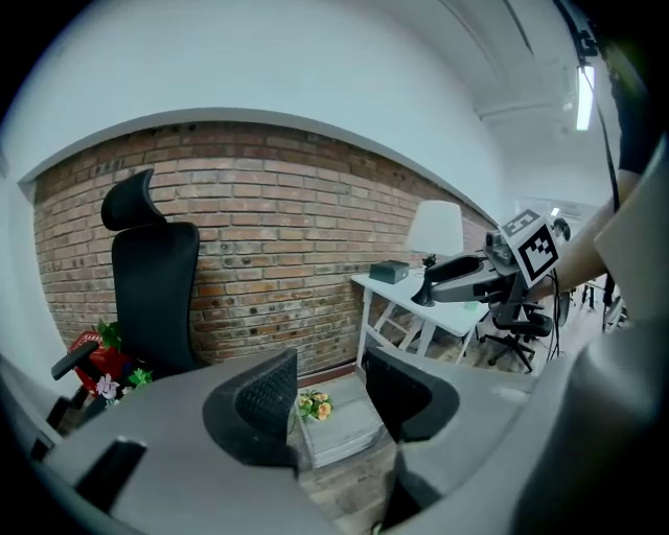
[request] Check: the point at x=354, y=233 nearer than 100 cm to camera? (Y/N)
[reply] Y
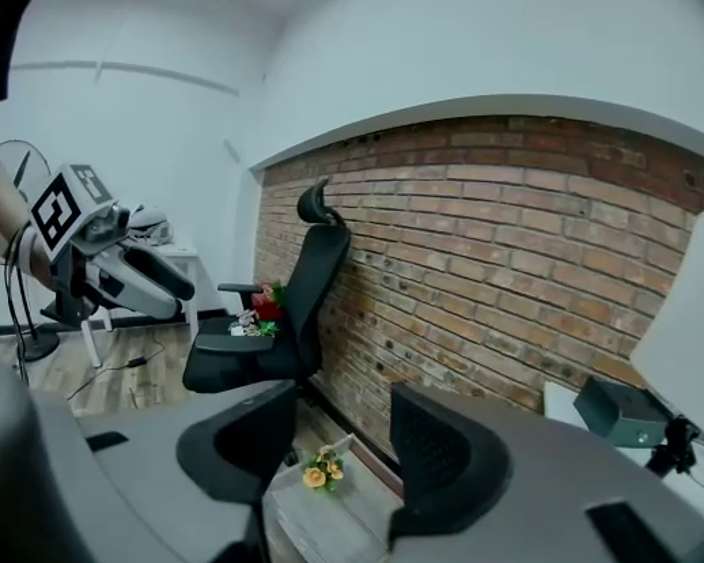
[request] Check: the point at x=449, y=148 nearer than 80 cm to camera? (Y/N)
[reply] Y
